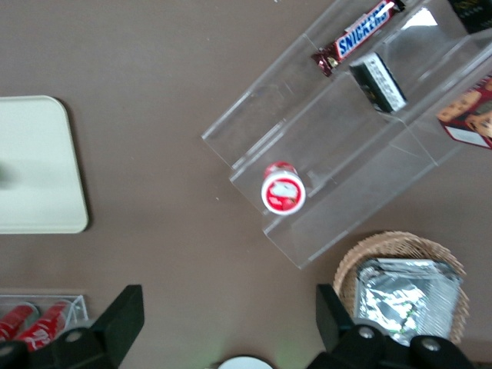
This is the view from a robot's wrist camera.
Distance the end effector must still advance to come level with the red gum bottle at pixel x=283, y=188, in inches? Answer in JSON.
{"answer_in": 8.8}
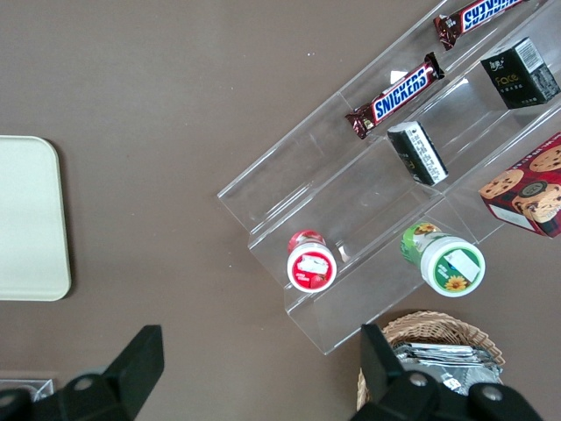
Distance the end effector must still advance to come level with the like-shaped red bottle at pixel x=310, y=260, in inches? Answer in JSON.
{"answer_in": 8.6}
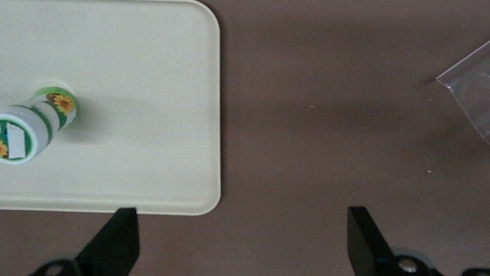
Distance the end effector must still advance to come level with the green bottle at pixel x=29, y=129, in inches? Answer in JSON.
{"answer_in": 6.9}
